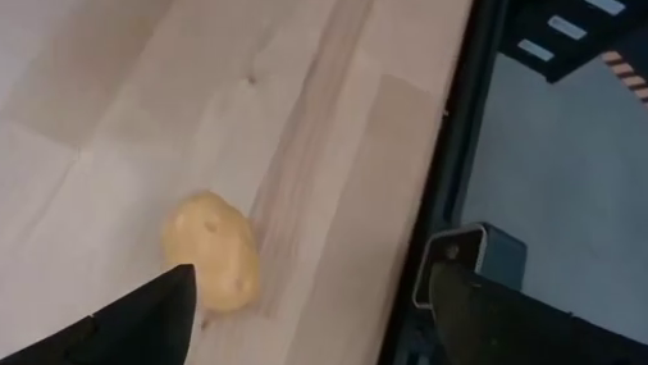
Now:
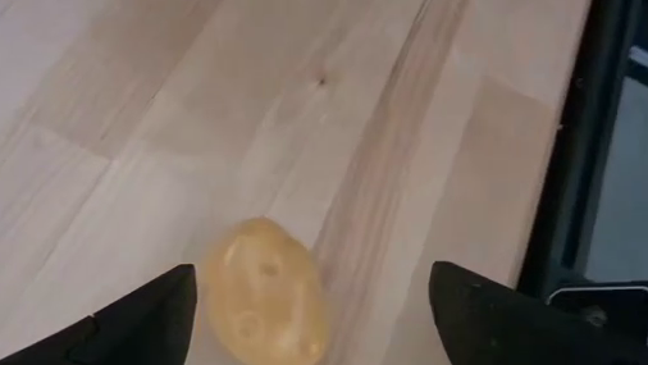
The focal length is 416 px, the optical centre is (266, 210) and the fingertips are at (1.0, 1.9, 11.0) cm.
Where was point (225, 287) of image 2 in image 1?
[178, 246]
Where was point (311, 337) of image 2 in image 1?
[245, 276]
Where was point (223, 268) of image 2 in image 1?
[176, 231]
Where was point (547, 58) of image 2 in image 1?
[435, 58]
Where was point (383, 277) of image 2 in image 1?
[306, 233]
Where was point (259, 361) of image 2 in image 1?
[208, 301]
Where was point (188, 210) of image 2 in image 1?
[146, 189]
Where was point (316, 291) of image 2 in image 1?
[252, 245]
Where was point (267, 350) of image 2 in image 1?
[213, 292]
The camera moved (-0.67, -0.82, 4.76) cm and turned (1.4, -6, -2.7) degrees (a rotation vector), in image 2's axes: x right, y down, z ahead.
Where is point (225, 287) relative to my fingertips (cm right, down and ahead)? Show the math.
Match in image 1: (178, 246)
Lens distortion: small
Corrected for the turn = (178, 246) rotated by (-1.4, 6, 2.7) degrees = (221, 252)
Parallax in y = 252 − 287 = -35 px
Pixels from centre = 252 − 210 = 42 px
Depth = (focal length × move down − pixels from centre × move ahead) / parallax = (416 × (-0.82) − 42 × 4.76) / (-35) = (-341.12 − 199.92) / (-35) = -541.04 / (-35) = 15.5 cm
Right of the camera = (x − centre x) × depth / focal length = (225 − 266) × 15.5 / 416 = -1.5 cm
Down from the camera = (y − centre y) × depth / focal length = (287 − 210) × 15.5 / 416 = 2.9 cm
Offset = (right, down, depth) − fingertips = (-1.5, 2.9, 15.5) − (1.0, 1.9, 11.0) = (-2.5, 1.0, 4.5) cm
Between the fingers? no
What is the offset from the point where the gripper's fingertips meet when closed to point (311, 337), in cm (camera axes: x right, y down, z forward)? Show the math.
Match in image 1: (245, 276)
Lens distortion: small
Corrected for the turn = (245, 276) rotated by (-1.4, 6, 2.7) degrees = (285, 286)
Parallax in y = 286 − 337 = -51 px
Pixels from centre = 286 − 210 = 76 px
Depth = (focal length × move down − pixels from centre × move ahead) / parallax = (416 × (-0.82) − 76 × 4.76) / (-51) = (-341.12 − 361.76) / (-51) = -702.88 / (-51) = 13.8 cm
Right of the camera = (x − centre x) × depth / focal length = (311 − 266) × 13.8 / 416 = 1.5 cm
Down from the camera = (y − centre y) × depth / focal length = (337 − 210) × 13.8 / 416 = 4.2 cm
Offset = (right, down, depth) − fingertips = (1.5, 4.2, 13.8) − (1.0, 1.9, 11.0) = (0.5, 2.3, 2.8) cm
Between the fingers? no
